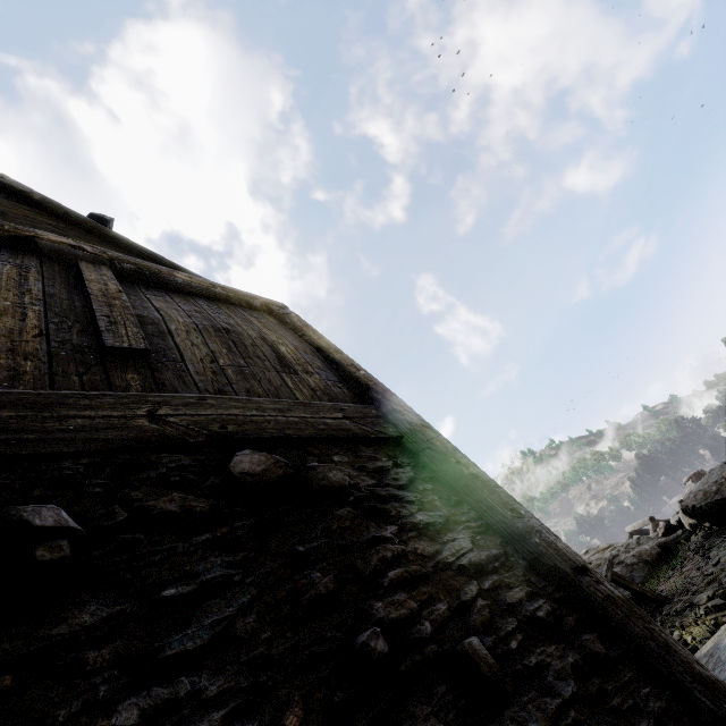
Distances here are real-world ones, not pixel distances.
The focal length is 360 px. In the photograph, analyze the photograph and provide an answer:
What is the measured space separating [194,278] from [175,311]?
0.95 m

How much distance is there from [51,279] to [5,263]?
0.98 ft

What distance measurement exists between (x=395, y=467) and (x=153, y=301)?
2547 millimetres

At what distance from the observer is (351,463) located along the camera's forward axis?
94.3 inches

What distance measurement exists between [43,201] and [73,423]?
393cm

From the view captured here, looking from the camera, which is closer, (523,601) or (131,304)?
(523,601)

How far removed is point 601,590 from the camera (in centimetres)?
214

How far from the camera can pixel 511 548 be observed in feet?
7.54

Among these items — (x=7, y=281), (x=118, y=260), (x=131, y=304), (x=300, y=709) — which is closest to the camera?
(x=300, y=709)

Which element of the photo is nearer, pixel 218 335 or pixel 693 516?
pixel 218 335

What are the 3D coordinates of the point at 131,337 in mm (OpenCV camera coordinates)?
(-1473, -162, 2305)

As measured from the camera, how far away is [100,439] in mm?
1626

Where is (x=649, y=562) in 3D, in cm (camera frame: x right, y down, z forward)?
(729, 506, 923)

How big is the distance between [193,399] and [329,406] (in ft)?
3.37

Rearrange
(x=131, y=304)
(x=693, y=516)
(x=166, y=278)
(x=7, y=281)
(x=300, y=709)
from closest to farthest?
(x=300, y=709) → (x=7, y=281) → (x=131, y=304) → (x=166, y=278) → (x=693, y=516)

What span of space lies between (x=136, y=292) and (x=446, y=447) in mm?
3060

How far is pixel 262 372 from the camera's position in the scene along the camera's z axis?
2910 millimetres

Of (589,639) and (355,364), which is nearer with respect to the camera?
(589,639)

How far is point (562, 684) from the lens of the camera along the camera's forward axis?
5.12 feet

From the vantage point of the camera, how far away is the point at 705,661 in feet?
12.2

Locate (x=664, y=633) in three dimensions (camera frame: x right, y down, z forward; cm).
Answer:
(168, 151, 202)

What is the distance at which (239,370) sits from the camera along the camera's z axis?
109 inches

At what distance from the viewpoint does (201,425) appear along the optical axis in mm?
1978
